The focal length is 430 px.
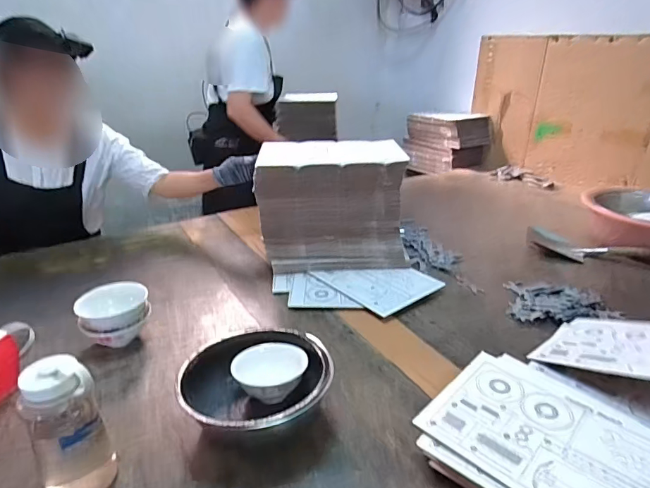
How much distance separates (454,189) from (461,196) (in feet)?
0.184

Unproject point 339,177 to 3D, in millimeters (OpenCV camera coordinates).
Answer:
(36, -167, 1083)

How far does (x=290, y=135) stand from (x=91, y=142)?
715 millimetres

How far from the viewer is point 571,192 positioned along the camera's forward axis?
2.073 metres

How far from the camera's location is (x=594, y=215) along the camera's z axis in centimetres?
140.2

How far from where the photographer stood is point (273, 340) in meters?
0.782

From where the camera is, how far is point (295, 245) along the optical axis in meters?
1.170

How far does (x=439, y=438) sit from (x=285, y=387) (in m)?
0.254

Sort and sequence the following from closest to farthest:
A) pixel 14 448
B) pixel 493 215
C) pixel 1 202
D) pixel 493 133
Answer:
pixel 14 448
pixel 1 202
pixel 493 215
pixel 493 133

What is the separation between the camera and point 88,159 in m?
1.378

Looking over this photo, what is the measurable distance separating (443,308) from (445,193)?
3.335ft

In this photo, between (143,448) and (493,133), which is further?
(493,133)

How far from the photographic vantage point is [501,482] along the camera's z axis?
0.559m

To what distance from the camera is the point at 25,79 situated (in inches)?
50.02

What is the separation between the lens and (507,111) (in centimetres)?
219.6

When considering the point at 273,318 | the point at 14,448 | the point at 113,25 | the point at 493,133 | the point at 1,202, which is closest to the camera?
the point at 14,448

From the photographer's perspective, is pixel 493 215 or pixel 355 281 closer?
pixel 355 281

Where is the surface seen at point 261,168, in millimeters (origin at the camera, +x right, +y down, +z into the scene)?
(-156, -186, 1061)

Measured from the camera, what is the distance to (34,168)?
4.310 feet

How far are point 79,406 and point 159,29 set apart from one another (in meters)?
1.687

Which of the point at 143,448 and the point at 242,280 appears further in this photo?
the point at 242,280

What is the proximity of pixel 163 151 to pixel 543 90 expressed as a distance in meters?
1.835

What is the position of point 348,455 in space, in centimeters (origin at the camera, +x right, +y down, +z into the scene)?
(3.6, 32.6, 66.8)
